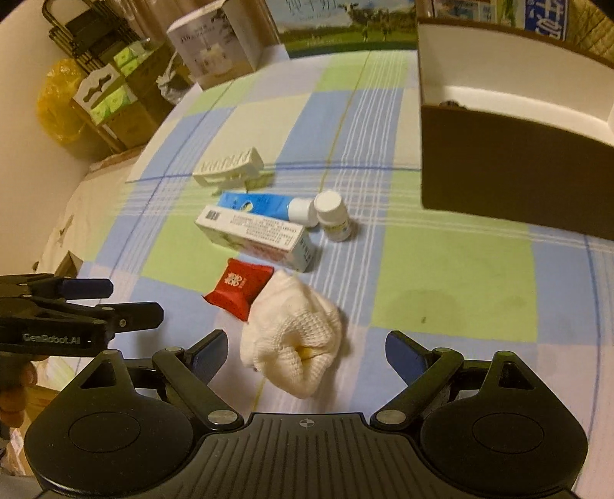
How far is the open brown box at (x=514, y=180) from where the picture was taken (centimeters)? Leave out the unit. 18.0
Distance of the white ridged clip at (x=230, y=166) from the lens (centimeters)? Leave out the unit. 31.2
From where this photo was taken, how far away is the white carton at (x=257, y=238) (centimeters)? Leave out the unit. 25.0
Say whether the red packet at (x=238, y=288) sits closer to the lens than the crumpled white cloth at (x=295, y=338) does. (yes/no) no
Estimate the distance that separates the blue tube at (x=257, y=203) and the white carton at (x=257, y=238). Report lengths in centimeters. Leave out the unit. 7.8
